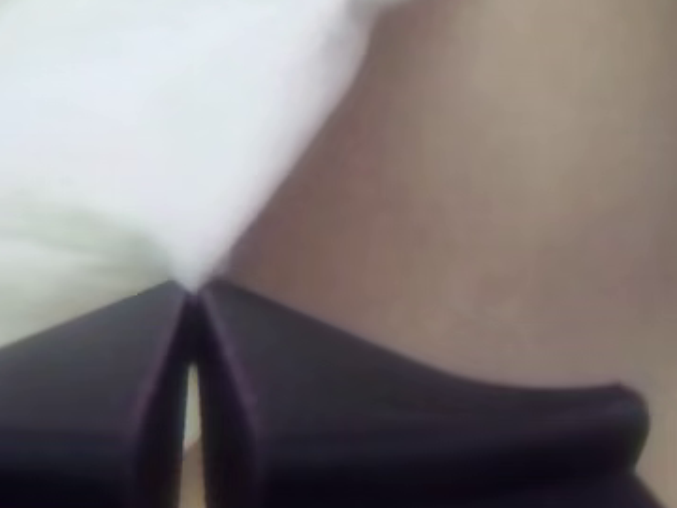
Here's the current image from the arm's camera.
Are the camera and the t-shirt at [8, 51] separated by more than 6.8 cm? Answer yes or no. yes
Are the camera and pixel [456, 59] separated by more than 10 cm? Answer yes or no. yes
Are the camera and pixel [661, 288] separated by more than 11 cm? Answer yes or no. yes
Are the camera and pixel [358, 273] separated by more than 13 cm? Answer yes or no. yes
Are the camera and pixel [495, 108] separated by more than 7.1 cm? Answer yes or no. yes
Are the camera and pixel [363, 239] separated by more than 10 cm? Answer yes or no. yes
